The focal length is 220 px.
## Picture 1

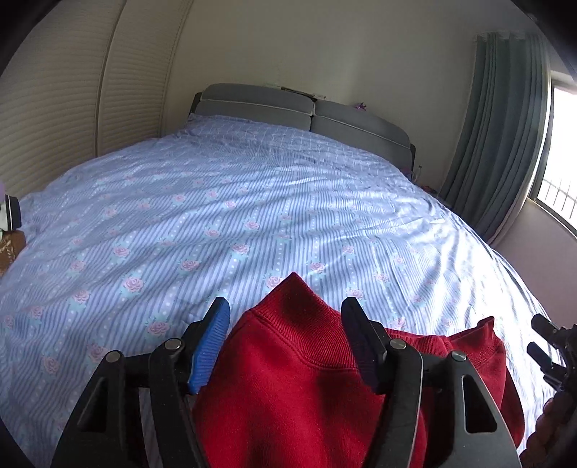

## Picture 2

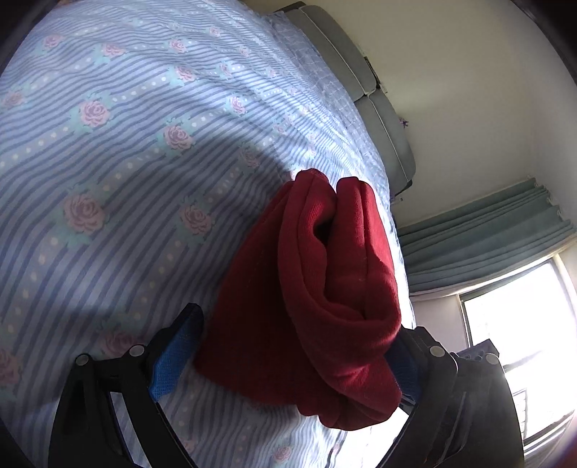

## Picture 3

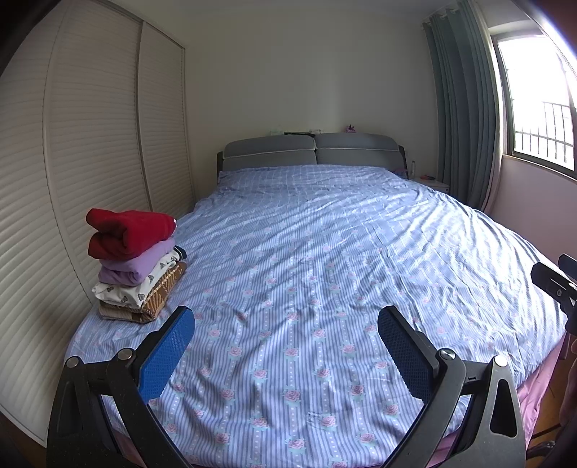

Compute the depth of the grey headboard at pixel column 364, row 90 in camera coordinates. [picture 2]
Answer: ~131.1 centimeters
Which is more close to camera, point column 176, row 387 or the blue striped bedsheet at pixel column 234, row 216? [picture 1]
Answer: point column 176, row 387
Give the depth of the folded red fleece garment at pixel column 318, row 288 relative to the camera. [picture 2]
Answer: ~8.8 centimeters
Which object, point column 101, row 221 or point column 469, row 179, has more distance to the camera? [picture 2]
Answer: point column 469, row 179
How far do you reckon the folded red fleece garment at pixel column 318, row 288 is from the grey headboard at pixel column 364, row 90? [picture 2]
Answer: ~180.9 centimeters
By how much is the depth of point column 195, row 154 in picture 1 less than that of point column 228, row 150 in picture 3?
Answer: 134.0 centimeters
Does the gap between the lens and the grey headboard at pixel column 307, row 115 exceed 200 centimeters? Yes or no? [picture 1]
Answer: no
